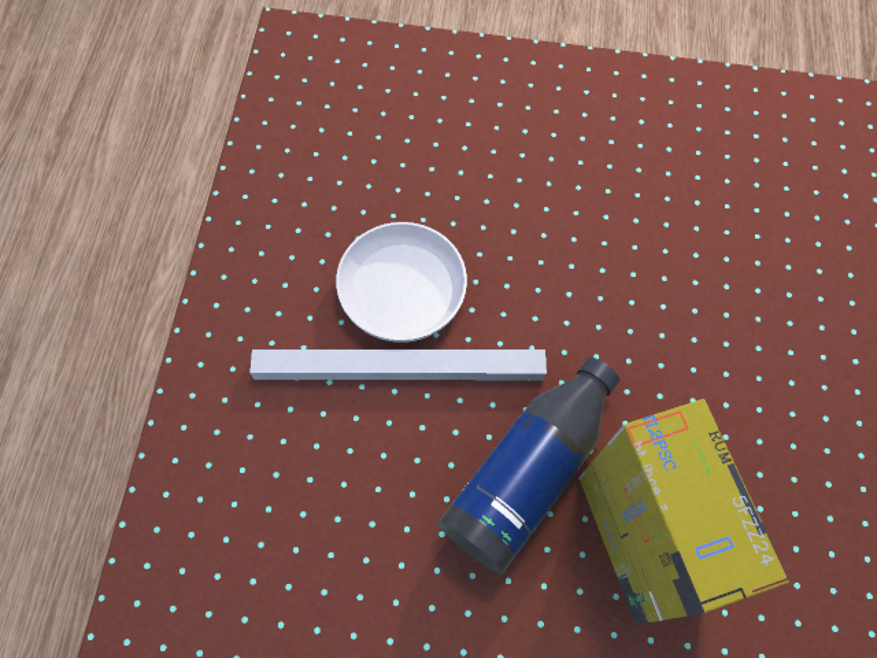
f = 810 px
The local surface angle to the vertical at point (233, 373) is 90 deg.
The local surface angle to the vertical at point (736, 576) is 90 deg.
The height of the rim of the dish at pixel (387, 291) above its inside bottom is 1.9 cm.
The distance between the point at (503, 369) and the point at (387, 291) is 11.9 cm.
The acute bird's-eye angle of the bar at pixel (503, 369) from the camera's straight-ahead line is 88 deg.
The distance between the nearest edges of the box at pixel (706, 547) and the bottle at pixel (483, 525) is 0.4 cm.
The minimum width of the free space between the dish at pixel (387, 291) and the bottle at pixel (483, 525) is 9.2 cm.
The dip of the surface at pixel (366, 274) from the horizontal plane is 0 deg.
